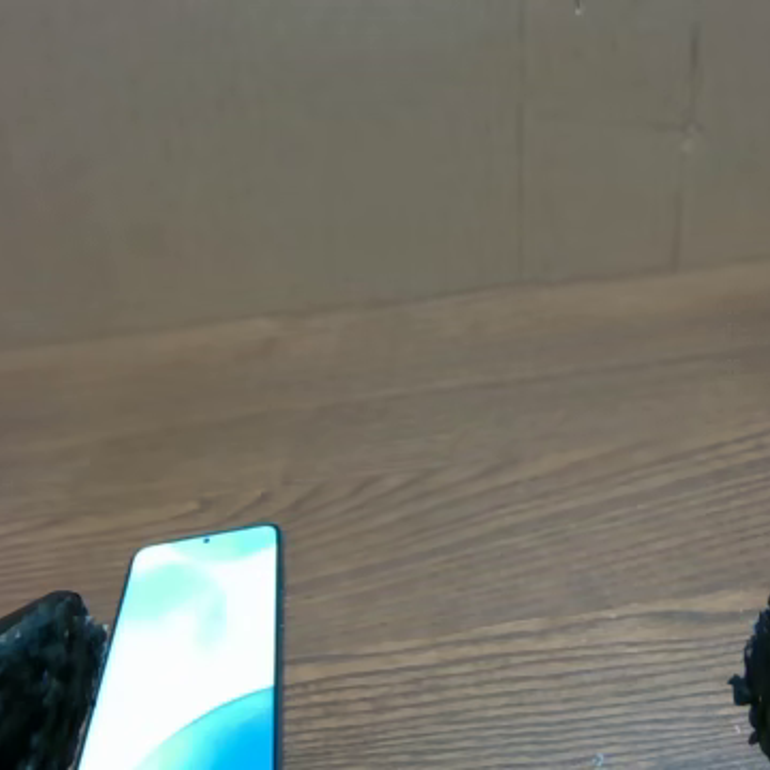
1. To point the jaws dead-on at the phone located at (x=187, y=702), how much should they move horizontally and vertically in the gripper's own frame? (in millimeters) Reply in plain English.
The in-plane displacement from the gripper axis to the phone located at (x=187, y=702) amounts to 98 millimeters to the left and 164 millimeters down.
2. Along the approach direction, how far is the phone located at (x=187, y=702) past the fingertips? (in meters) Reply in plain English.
The along-axis distance from the fingertips to the phone located at (x=187, y=702) works out to 0.122 meters.
